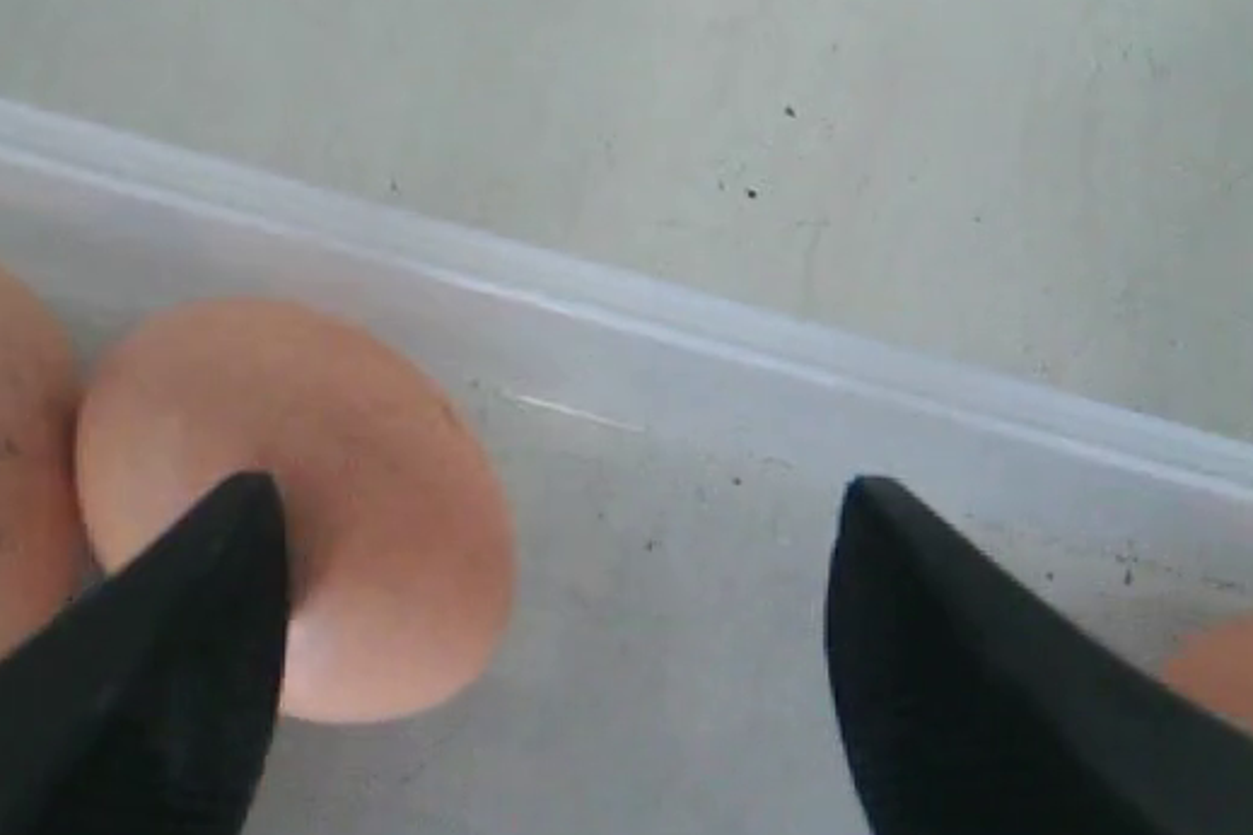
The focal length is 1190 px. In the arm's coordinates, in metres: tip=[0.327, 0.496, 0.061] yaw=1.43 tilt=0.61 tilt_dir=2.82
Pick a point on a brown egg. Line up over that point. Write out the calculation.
Brown egg: pixel (336, 498)
Where the gripper would land: (533, 555)
Offset right in the image ≈ -0.024 m
Offset up in the image ≈ 0.007 m
Image right, in the arm's axes = (cos(yaw), sin(yaw)) = (cos(1.43), sin(1.43)) = (0.140, 0.990)
Image up, in the arm's axes = (-sin(yaw), cos(yaw)) = (-0.990, 0.140)
Move = offset right × image right + offset up × image up = -0.024 × (0.140, 0.990) + 0.007 × (-0.990, 0.140) = (-0.010, -0.023) m
Goal = tip + move = (0.327, 0.496) + (-0.010, -0.023) = (0.317, 0.473) m
Distance to move = √((-0.010)² + (-0.023)²) = 0.025 m
Lined up before moving (within 0.02 m)? 0.025 ≥ 0.02, so no
